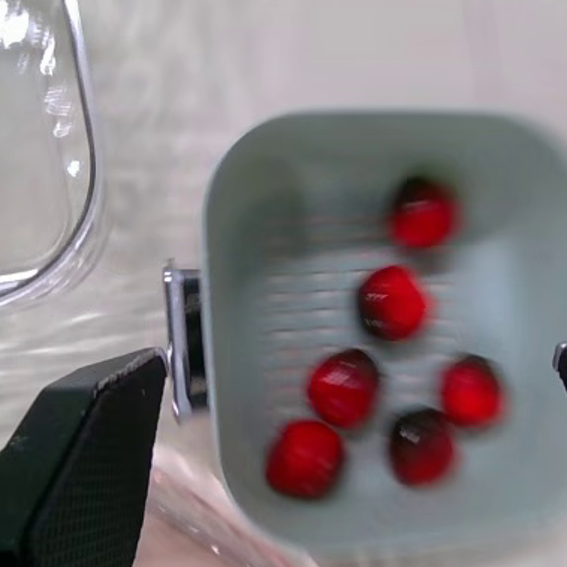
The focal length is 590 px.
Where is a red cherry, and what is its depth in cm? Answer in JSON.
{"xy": [305, 458], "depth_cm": 21.7}
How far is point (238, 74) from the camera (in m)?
0.233
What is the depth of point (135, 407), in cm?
8.4
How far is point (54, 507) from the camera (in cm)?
6.1
